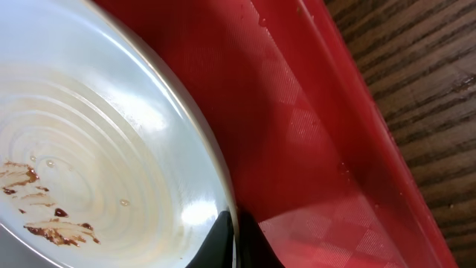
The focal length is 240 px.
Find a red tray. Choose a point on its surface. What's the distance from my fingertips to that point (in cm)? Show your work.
Where the fingertips would meet: pixel (235, 221), depth ~ 9.5 cm
Red tray: pixel (255, 53), depth ~ 7.2 cm
Ahead = object depth - fingertip depth = 7.2 - 9.5 = -2.3 cm
Right of the fingertips ~ 0.6 cm
Down from the fingertips ~ -5.9 cm
Straight-line distance = sqrt(ahead**2 + right**2 + down**2) = sqrt((-2.3)**2 + 0.6**2 + (-5.9)**2) = 6.4 cm
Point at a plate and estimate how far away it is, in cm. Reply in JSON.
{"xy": [116, 194], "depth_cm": 11.5}
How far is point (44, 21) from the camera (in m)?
0.085
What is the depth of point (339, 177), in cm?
8.1
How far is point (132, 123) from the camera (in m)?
0.093
